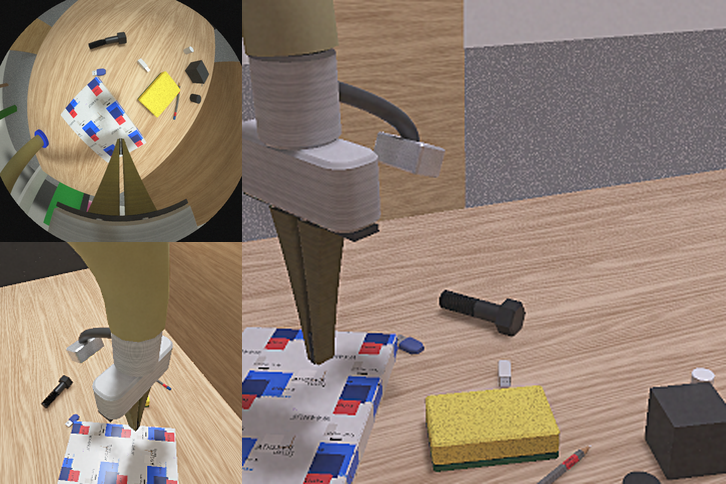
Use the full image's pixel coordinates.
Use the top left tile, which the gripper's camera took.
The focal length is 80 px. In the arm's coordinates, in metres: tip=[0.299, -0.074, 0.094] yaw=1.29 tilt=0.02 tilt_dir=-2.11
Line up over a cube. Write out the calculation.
Cube: pixel (196, 72)
Going straight down, the gripper lands at: (120, 128)
Gap right in the image ≈ 0.199 m
Gap up in the image ≈ 0.161 m
Image right, in the arm's axes = (cos(yaw), sin(yaw)) = (cos(1.29), sin(1.29)) = (0.277, 0.961)
Image up, in the arm's axes = (-sin(yaw), cos(yaw)) = (-0.961, 0.277)
Move = gap right * image right + gap up * image up = 0.199 * (0.277, 0.961) + 0.161 * (-0.961, 0.277) = (-0.100, 0.236) m
Goal = tip + move = (0.299, -0.074) + (-0.100, 0.236) = (0.199, 0.162) m
Length of the move = sqrt((-0.100)^2 + 0.236^2) = 0.256 m
Lined up before moving (within 0.02 m)? 0.256 >= 0.02, so no
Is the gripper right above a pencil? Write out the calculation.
Pencil: pixel (176, 103)
Going straight down, the gripper lands at: (120, 128)
Gap right in the image ≈ 0.159 m
Gap up in the image ≈ 0.065 m
Image right, in the arm's axes = (cos(yaw), sin(yaw)) = (cos(1.29), sin(1.29)) = (0.277, 0.961)
Image up, in the arm's axes = (-sin(yaw), cos(yaw)) = (-0.961, 0.277)
Move = gap right * image right + gap up * image up = 0.159 * (0.277, 0.961) + 0.065 * (-0.961, 0.277) = (-0.018, 0.171) m
Goal = tip + move = (0.299, -0.074) + (-0.018, 0.171) = (0.281, 0.097) m
Length of the move = sqrt((-0.018)^2 + 0.171^2) = 0.172 m
Lined up (within 0.02 m)? 0.172 >= 0.02, so no
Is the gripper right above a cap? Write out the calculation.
Cap: pixel (195, 98)
Going straight down, the gripper lands at: (120, 128)
Gap right in the image ≈ 0.218 m
Gap up in the image ≈ 0.089 m
Image right, in the arm's axes = (cos(yaw), sin(yaw)) = (cos(1.29), sin(1.29)) = (0.277, 0.961)
Image up, in the arm's axes = (-sin(yaw), cos(yaw)) = (-0.961, 0.277)
Move = gap right * image right + gap up * image up = 0.218 * (0.277, 0.961) + 0.089 * (-0.961, 0.277) = (-0.025, 0.234) m
Goal = tip + move = (0.299, -0.074) + (-0.025, 0.234) = (0.274, 0.160) m
Length of the move = sqrt((-0.025)^2 + 0.234^2) = 0.235 m
Lined up (within 0.02 m)? 0.235 >= 0.02, so no
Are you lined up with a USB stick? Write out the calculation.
USB stick: pixel (99, 72)
Going straight down, the gripper lands at: (120, 128)
Gap right in the image ≈ -0.050 m
Gap up in the image ≈ 0.137 m
Image right, in the arm's axes = (cos(yaw), sin(yaw)) = (cos(1.29), sin(1.29)) = (0.277, 0.961)
Image up, in the arm's axes = (-sin(yaw), cos(yaw)) = (-0.961, 0.277)
Move = gap right * image right + gap up * image up = -0.050 * (0.277, 0.961) + 0.137 * (-0.961, 0.277) = (-0.146, -0.010) m
Goal = tip + move = (0.299, -0.074) + (-0.146, -0.010) = (0.153, -0.084) m
Length of the move = sqrt((-0.146)^2 + (-0.010)^2) = 0.146 m
Lined up (within 0.02 m)? 0.146 >= 0.02, so no
